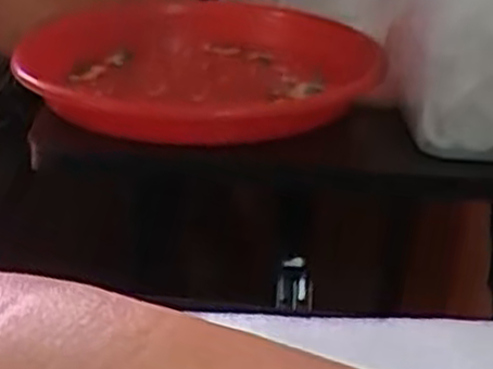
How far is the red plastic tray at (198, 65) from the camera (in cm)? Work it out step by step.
Edge pixels: (12, 72), (385, 72)
Actual size ~ 25.3 cm
Apparent size = 385 - 12 = 373 px
Focal length ~ 850 px
Depth = focal length * actual size / apparent size = 850 * 25.3 / 373 = 57.7 cm
